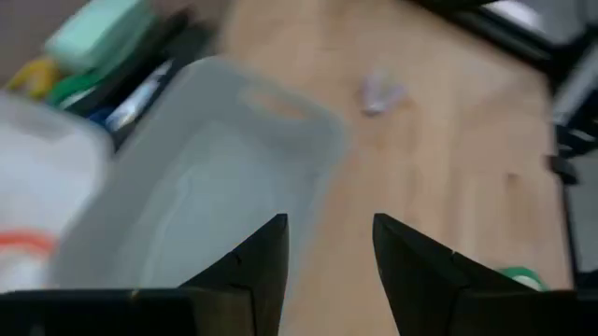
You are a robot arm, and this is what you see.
Give me the range from the camera to the surface at x=432, y=317. -> 67 millimeters
In this picture, how far from the camera is the surface at x=210, y=222? -> 263 millimeters
what is distance between the surface at x=84, y=34 and the surface at x=413, y=187 -> 343 millimeters
Is the surface at x=413, y=187 out past 610 millimeters from the camera? True or false? -> false
From the camera, how far is the surface at x=262, y=23? -> 375 millimeters
Kindly provide the distance between the surface at x=160, y=226 and the surface at x=210, y=222. -> 40 millimeters
How distant is the surface at x=432, y=317 from the surface at x=548, y=140? -> 542 millimeters
Order the surface at x=160, y=226 and the surface at x=548, y=140 by distance to the camera: which is closest? -> the surface at x=160, y=226
